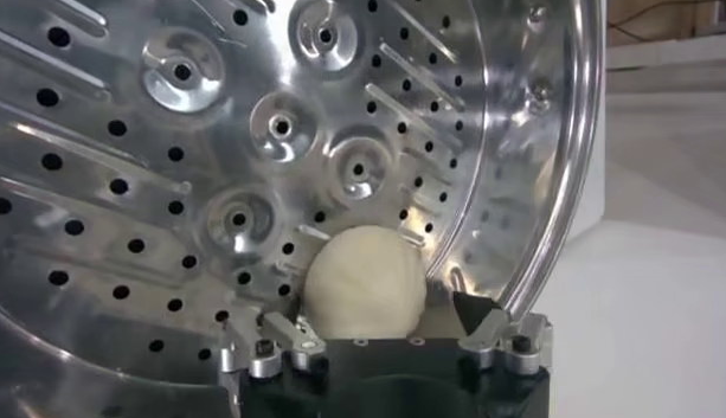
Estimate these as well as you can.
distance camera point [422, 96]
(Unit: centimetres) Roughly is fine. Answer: 24cm.
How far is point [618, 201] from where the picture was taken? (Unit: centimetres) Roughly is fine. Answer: 70cm.
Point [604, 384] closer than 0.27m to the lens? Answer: No.
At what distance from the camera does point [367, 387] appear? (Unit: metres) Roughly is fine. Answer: 0.13m.
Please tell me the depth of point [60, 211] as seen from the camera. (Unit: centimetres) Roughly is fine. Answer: 16cm.
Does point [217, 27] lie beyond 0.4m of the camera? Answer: No.
